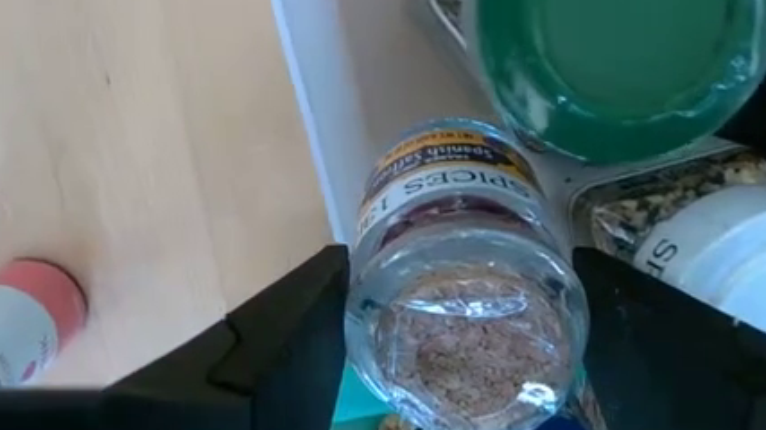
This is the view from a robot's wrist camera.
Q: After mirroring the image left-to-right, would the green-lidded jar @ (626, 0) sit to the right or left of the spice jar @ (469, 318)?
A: left
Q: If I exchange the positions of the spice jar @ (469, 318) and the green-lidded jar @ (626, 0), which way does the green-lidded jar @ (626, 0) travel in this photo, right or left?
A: left
